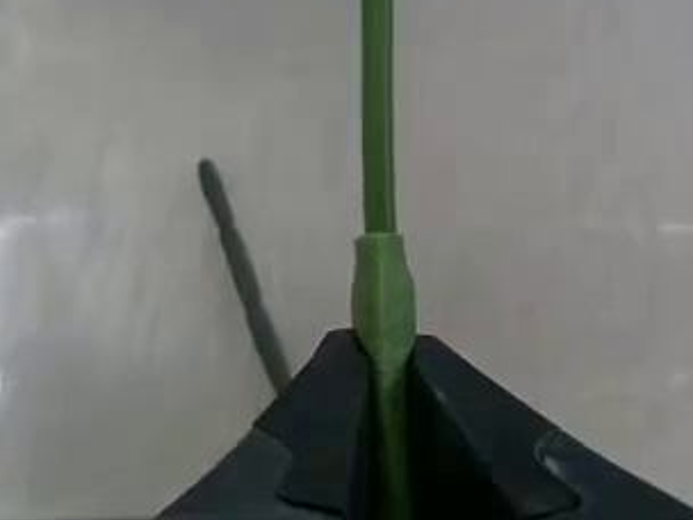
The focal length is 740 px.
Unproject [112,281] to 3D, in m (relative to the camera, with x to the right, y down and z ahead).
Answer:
(-0.057, 0.005, 0.177)

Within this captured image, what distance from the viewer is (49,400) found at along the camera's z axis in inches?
6.79

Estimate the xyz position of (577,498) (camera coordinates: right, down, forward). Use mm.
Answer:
(19, 20, 62)

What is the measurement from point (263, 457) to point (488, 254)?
0.454ft

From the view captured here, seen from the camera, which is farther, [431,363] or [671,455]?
[671,455]

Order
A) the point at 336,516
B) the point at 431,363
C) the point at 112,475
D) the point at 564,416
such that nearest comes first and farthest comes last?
1. the point at 336,516
2. the point at 431,363
3. the point at 112,475
4. the point at 564,416

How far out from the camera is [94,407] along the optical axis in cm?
17.5

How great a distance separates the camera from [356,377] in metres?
0.089

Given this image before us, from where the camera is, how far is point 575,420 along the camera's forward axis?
201 millimetres

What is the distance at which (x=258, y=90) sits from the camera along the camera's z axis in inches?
7.40

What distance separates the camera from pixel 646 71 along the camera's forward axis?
212 millimetres

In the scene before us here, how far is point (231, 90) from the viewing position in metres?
0.186

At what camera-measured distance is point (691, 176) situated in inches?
8.38

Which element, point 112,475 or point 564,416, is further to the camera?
point 564,416

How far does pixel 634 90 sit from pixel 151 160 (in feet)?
0.444

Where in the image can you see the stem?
[374, 55]

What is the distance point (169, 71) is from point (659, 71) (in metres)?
0.137

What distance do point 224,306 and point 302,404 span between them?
104 mm
